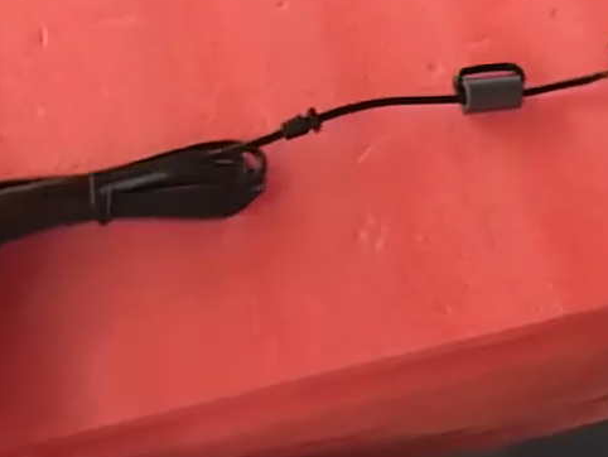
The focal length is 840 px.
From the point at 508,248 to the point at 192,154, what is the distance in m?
0.15

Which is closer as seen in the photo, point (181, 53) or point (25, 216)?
point (25, 216)

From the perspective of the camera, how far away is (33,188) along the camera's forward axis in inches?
14.31

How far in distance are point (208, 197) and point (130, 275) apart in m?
0.05

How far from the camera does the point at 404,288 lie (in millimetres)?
382

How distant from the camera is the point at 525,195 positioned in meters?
0.40

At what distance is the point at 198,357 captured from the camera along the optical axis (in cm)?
37.3

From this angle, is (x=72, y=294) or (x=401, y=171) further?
(x=401, y=171)

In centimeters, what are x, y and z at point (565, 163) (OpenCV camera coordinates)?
(12.7, -3.2, 40.6)

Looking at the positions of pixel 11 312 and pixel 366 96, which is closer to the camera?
pixel 11 312

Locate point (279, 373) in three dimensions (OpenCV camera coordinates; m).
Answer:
(-0.011, 0.065, 0.377)

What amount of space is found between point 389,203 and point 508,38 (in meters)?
0.11

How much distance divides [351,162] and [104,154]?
0.12 metres

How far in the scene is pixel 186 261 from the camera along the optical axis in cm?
37.6

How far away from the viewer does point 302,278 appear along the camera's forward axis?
38.3 cm

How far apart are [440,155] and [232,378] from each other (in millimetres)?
145

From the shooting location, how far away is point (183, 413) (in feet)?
1.23

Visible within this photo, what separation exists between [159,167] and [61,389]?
106 mm

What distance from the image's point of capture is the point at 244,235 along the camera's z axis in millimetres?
383

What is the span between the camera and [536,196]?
398 millimetres

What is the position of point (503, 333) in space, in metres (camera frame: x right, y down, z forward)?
(0.091, 0.048, 0.386)
